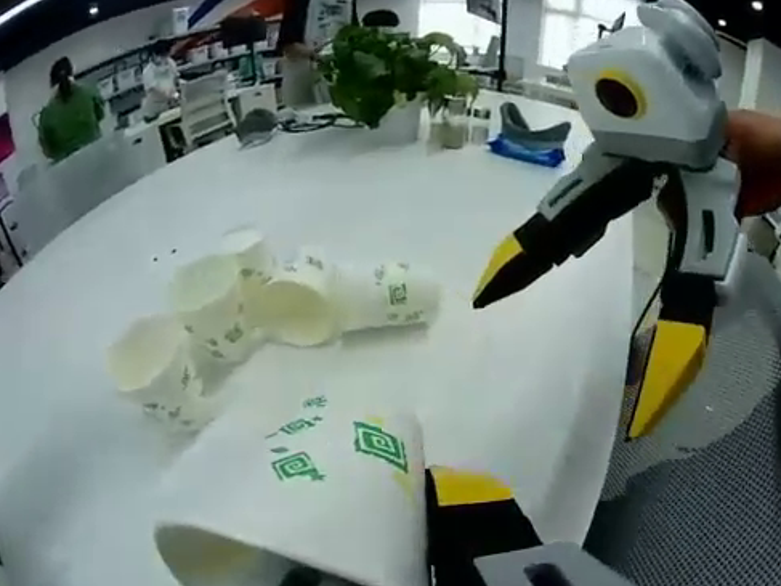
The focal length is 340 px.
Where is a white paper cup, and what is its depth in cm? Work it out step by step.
Pixel: (392, 293)
Endpoints: (336, 299), (440, 291)
Span in pixels = sqrt((440 - 336)^2 + (299 - 291)^2) = 104 px
Actual span: about 9.2 cm
Depth = focal length * actual span / span in pixels = 340 * 9.2 / 104 = 30.1 cm
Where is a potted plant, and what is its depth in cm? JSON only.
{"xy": [377, 71], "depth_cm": 57.6}
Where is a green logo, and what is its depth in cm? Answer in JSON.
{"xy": [372, 440], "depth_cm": 8.8}
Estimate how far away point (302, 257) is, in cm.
30.8
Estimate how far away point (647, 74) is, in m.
0.092
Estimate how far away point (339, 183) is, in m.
0.574
